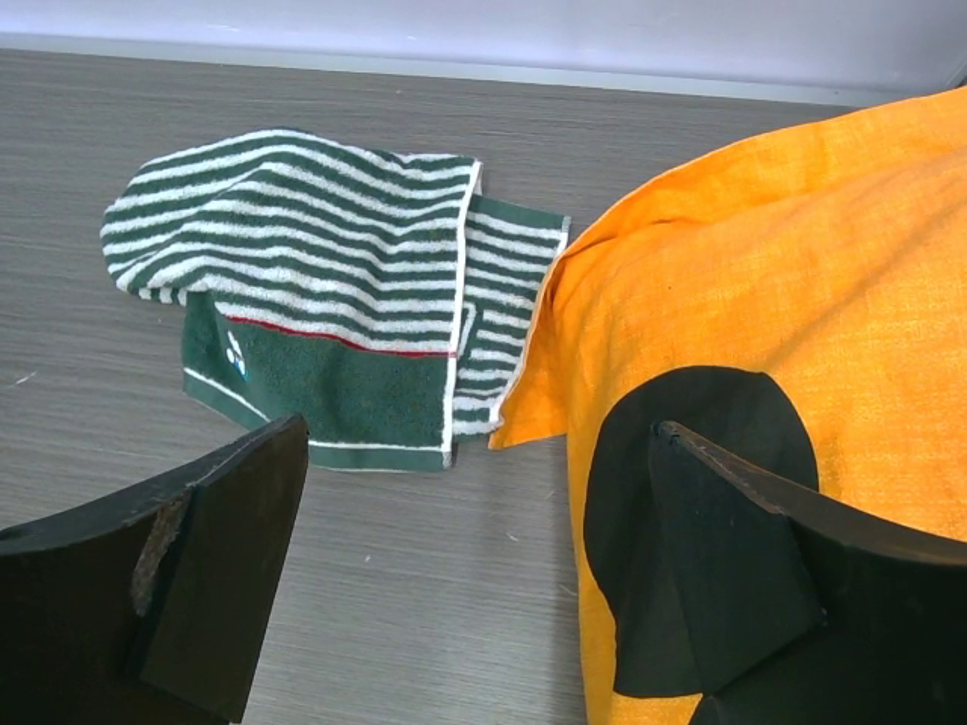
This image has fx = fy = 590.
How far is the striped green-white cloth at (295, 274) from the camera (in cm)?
44.2
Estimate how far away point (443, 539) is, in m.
0.388
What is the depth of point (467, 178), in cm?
44.7
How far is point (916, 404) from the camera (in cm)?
21.3
